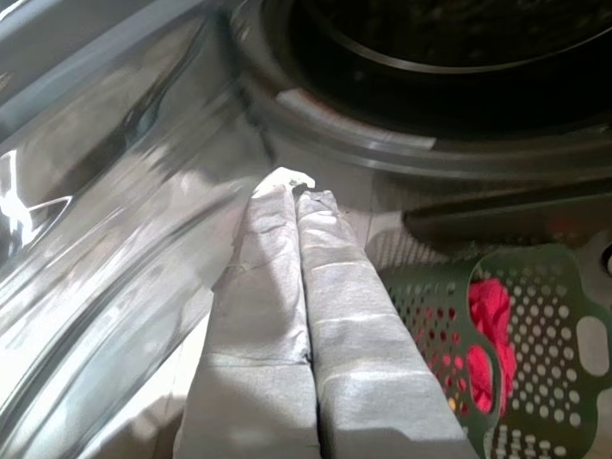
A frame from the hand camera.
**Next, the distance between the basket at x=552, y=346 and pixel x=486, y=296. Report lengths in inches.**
5.9 inches

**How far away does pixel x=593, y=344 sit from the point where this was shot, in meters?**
1.035 meters

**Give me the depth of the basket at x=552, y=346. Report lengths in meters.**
1.096 meters

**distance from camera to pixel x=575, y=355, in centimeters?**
105.9 centimeters

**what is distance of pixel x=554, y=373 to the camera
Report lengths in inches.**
43.0 inches

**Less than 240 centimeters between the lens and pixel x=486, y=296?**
Yep

